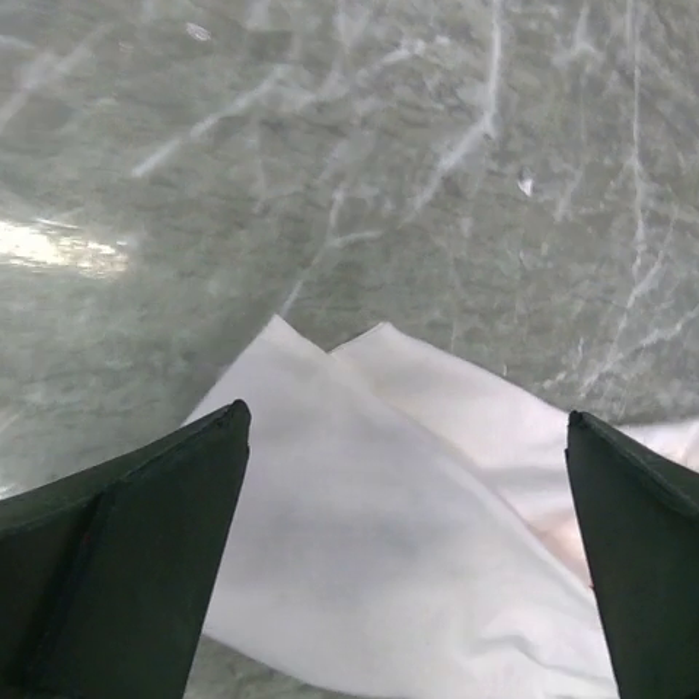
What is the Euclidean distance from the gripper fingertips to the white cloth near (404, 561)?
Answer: 160 mm
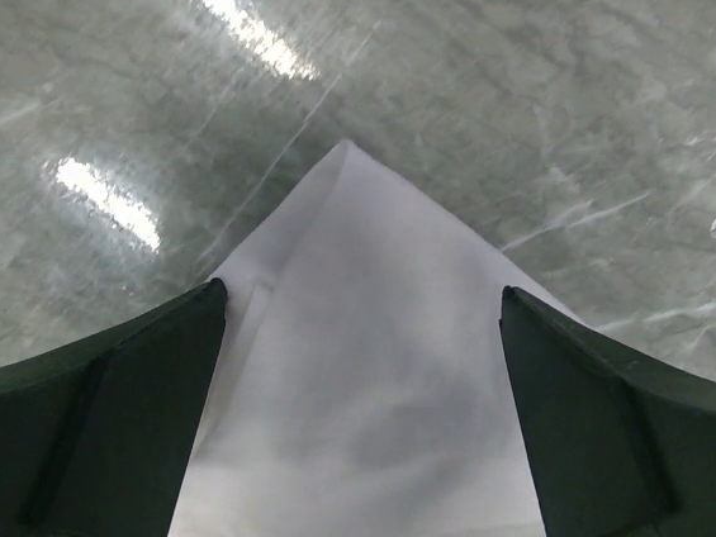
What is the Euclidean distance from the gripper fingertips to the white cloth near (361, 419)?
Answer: 46 mm
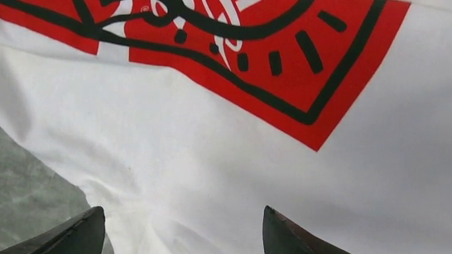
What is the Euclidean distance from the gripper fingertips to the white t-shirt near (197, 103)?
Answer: 87 mm
